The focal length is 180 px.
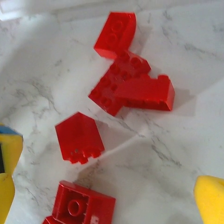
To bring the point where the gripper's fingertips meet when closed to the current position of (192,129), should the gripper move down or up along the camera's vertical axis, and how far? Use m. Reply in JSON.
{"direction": "up", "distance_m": 0.022}

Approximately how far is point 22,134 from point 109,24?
0.184 metres

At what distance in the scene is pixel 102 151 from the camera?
191mm

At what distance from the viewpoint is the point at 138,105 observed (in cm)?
18.0

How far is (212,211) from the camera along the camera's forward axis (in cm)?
8.1

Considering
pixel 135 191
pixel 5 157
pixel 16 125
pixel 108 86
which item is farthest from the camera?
pixel 16 125

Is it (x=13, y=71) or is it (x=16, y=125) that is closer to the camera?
(x=16, y=125)

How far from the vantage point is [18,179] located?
0.231m

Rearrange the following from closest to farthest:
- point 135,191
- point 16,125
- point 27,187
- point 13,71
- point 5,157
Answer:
point 5,157, point 135,191, point 27,187, point 16,125, point 13,71

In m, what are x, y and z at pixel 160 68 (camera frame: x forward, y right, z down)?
(0.190, 0.049, -0.044)

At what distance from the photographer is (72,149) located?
170 mm

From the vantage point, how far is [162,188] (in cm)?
15.8

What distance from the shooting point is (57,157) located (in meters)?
0.214

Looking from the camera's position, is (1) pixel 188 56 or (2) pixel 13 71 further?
(2) pixel 13 71

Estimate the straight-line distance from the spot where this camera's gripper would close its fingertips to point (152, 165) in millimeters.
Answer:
85

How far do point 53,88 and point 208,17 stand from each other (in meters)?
0.196

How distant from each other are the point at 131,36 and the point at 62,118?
0.127m

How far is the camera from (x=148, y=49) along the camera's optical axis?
0.661 ft

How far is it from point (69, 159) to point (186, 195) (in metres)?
0.105

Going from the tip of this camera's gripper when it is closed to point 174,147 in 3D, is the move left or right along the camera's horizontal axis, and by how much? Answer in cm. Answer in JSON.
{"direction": "right", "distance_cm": 5.9}

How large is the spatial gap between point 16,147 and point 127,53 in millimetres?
137

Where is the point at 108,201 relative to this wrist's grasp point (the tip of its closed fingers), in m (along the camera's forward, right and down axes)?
(0.070, 0.001, 0.044)

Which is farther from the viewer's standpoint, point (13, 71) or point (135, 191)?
point (13, 71)

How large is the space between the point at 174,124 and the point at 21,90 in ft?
0.757

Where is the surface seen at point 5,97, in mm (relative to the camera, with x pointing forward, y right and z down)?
(291, -174, -24)

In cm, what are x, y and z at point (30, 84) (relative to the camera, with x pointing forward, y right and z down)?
(27.3, -12.4, -4.2)

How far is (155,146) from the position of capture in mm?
170
